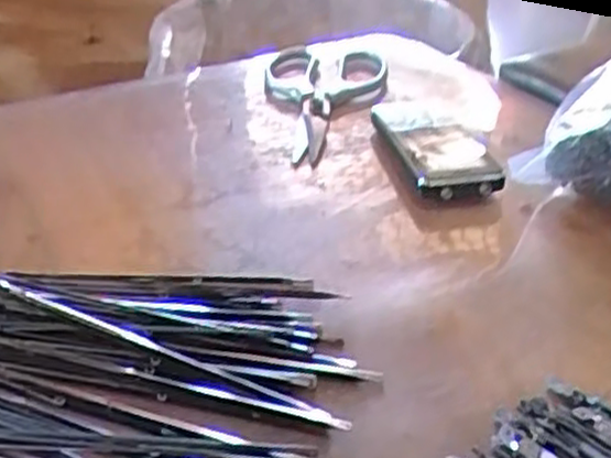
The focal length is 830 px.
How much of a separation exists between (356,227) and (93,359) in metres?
0.171

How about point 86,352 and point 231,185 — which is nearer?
point 86,352

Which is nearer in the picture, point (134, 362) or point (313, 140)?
point (134, 362)

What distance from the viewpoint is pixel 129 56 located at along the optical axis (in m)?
1.085

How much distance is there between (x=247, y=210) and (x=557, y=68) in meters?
0.344

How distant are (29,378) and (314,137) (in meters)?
0.290

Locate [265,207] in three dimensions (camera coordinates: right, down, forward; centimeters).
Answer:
(-2.4, -1.3, 49.7)

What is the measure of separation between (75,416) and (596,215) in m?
0.317

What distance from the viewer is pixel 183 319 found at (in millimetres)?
380

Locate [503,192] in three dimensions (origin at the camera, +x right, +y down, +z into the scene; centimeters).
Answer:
(11.7, -2.2, 49.2)

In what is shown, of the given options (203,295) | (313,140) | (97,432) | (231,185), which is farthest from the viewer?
(313,140)

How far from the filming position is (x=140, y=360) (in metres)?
0.356

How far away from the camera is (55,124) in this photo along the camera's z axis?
610mm

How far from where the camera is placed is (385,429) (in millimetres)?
330

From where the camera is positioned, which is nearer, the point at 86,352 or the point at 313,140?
the point at 86,352

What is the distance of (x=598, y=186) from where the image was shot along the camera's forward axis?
490 mm

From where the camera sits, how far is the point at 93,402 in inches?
13.52

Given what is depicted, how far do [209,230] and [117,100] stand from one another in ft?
0.687

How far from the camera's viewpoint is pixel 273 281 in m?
0.419

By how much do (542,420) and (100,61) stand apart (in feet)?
2.931

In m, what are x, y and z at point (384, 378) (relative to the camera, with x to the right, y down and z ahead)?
(0.034, 0.064, 0.355)

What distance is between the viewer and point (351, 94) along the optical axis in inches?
25.16

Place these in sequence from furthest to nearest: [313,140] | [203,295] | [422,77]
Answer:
[422,77] > [313,140] > [203,295]
